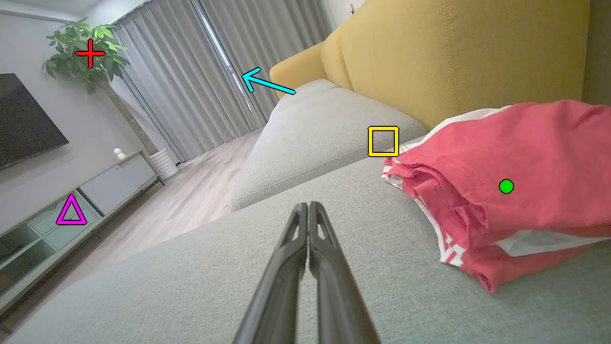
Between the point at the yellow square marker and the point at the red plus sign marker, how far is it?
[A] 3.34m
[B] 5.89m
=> [A]
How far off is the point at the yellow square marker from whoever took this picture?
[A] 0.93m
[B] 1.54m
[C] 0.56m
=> [C]
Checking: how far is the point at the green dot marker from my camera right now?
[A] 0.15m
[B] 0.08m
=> [A]
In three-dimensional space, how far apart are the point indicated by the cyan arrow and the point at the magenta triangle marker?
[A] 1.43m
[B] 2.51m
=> [B]
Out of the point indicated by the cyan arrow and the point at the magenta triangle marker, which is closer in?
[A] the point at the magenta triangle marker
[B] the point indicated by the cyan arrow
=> [A]
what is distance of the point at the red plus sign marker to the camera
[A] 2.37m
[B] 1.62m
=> [A]
